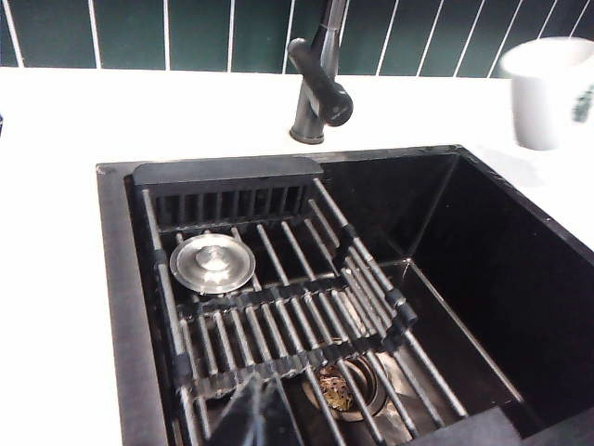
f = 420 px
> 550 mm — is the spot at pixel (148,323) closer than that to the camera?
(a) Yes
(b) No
(a) Yes
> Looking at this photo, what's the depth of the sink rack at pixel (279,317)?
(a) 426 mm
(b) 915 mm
(a) 426 mm
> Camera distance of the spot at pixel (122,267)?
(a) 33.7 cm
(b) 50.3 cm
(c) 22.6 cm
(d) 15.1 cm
(a) 33.7 cm
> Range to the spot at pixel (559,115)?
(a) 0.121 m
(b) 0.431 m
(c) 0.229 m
(b) 0.431 m
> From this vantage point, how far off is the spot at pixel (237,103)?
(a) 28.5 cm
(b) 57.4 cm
(b) 57.4 cm
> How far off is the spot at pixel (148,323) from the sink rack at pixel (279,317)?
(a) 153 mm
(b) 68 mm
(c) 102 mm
(a) 153 mm
